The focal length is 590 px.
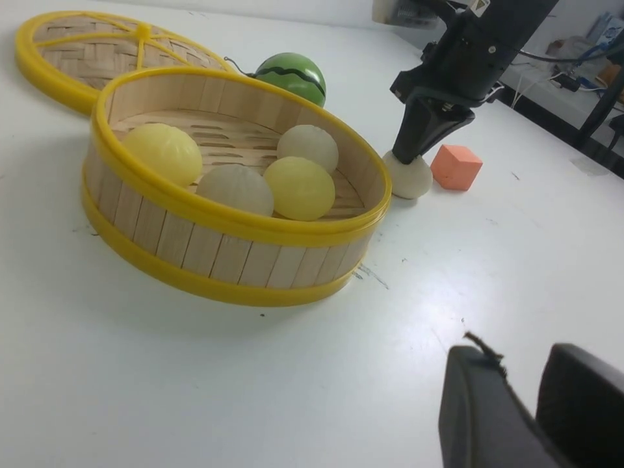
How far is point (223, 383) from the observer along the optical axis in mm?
321

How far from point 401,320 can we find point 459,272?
107 millimetres

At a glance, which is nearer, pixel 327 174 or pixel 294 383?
pixel 294 383

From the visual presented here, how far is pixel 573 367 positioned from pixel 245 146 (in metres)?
0.409

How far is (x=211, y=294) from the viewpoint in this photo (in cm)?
37.1

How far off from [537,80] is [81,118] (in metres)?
1.042

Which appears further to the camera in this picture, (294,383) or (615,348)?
(615,348)

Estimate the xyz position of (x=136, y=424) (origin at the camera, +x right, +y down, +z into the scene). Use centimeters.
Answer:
(-8.5, 9.3, 28.2)

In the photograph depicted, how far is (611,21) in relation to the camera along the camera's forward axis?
1.367 metres

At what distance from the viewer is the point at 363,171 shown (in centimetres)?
48.6

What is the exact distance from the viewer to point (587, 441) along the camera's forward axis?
9.8cm

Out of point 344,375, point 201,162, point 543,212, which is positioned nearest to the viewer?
point 344,375

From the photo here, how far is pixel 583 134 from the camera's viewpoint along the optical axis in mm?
1053

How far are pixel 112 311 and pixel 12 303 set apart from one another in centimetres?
5.2

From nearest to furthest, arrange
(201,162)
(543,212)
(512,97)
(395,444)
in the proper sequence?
1. (395,444)
2. (201,162)
3. (543,212)
4. (512,97)

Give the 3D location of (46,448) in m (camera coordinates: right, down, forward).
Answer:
(-0.118, 0.096, 0.257)

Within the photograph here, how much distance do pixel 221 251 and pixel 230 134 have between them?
0.173m

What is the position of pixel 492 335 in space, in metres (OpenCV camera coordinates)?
(0.135, 0.076, 0.446)

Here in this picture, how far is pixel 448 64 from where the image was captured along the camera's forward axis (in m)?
0.487

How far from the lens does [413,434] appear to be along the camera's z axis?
338 mm

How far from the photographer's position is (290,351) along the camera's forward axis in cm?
35.8

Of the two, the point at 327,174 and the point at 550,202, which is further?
the point at 550,202
